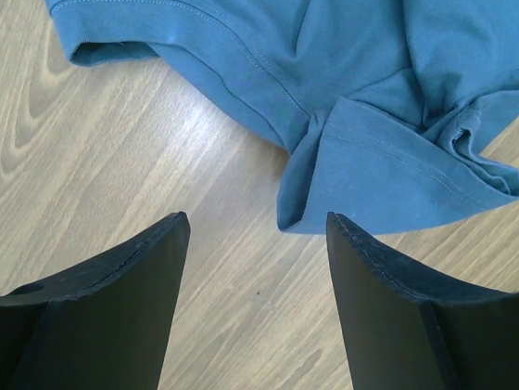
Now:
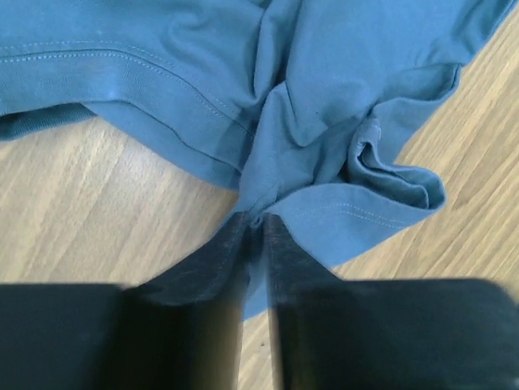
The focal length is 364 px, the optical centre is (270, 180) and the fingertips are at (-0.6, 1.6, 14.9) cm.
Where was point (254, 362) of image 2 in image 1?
[248, 309]
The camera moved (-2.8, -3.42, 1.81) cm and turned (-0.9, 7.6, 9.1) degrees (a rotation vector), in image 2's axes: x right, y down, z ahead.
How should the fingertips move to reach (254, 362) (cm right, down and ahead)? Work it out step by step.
Same point in image 1: (248, 309)
Lens distortion: small
With the camera's turn undone = (248, 309) rotated by (0.9, -7.6, -9.1) degrees = (220, 310)
Parallax in y = 310 - 362 = -52 px
Pixels from centre = 310 - 180 = 130 px
Depth = (focal length · move down - pixels from centre · move ahead) / parallax = (364 · (-3.42) - 130 · 1.81) / (-52) = (-1244.88 - 235.3) / (-52) = -1480.18 / (-52) = 28.5 cm
Right of the camera = (x - centre x) · depth / focal length = (254 - 270) · 28.5 / 364 = -1.3 cm
Down from the camera = (y - centre y) · depth / focal length = (362 - 180) · 28.5 / 364 = 14.2 cm
From the fingertips = (right, down, depth) - fingertips = (-1.3, 14.2, 28.5) - (-0.6, 1.6, 14.9) = (-0.7, 12.6, 13.6) cm
Would the fingertips close on that exact spot? no
